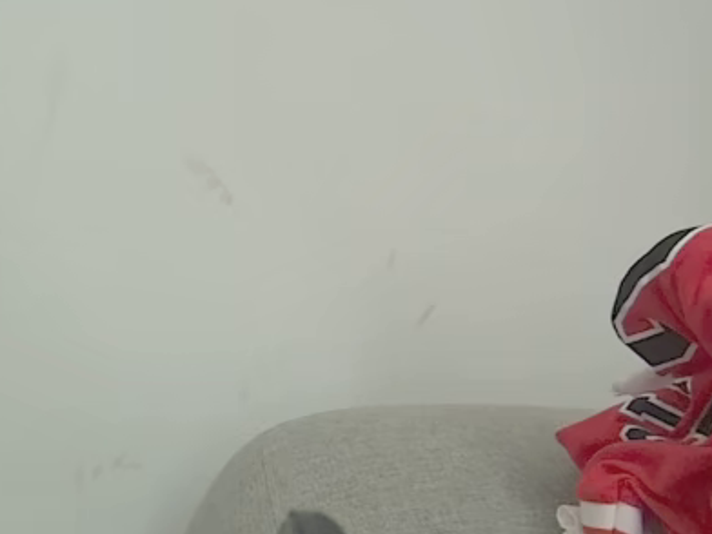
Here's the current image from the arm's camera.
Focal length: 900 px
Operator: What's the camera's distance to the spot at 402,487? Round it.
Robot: 43 cm
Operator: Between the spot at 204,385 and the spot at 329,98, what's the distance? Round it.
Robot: 21 cm
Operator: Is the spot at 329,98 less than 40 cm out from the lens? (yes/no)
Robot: no
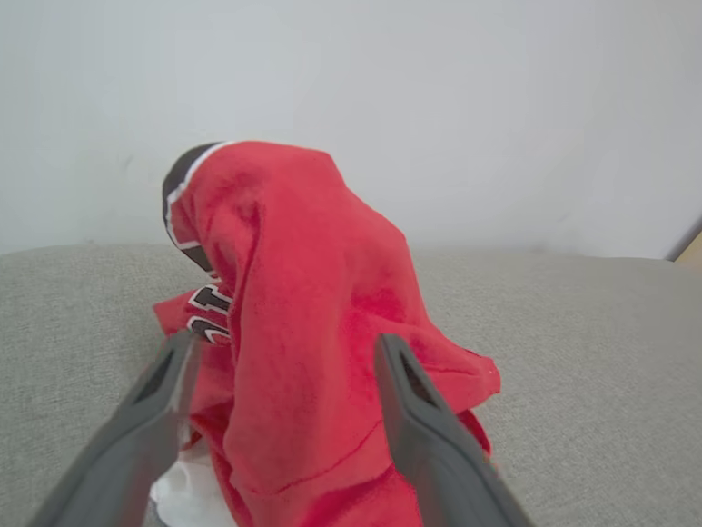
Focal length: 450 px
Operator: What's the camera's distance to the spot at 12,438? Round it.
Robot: 16 cm
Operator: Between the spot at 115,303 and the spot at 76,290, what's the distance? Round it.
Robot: 3 cm
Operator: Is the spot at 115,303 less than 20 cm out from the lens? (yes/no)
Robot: no
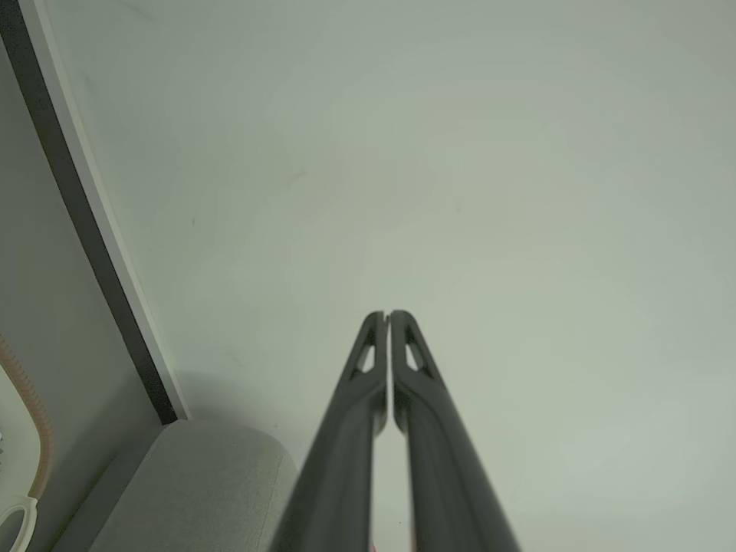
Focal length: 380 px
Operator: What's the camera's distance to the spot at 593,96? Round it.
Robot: 49 cm
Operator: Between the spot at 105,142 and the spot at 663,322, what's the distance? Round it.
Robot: 96 cm
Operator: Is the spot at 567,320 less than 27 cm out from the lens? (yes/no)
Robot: no
